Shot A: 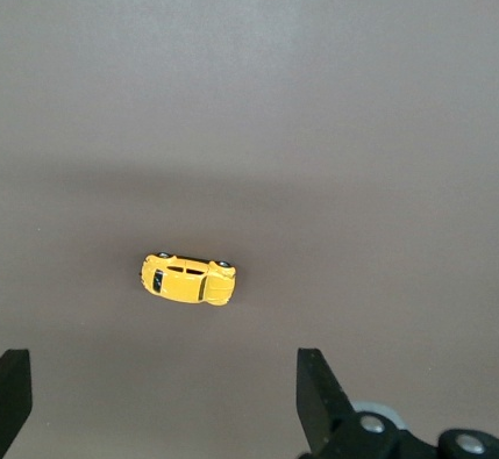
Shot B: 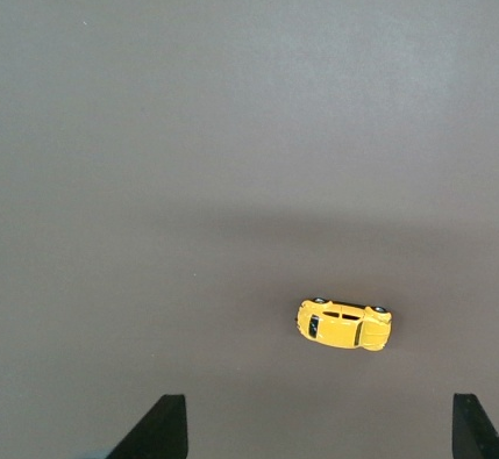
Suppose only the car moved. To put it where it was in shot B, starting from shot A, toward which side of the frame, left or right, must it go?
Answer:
right
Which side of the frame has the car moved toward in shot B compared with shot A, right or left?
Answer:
right
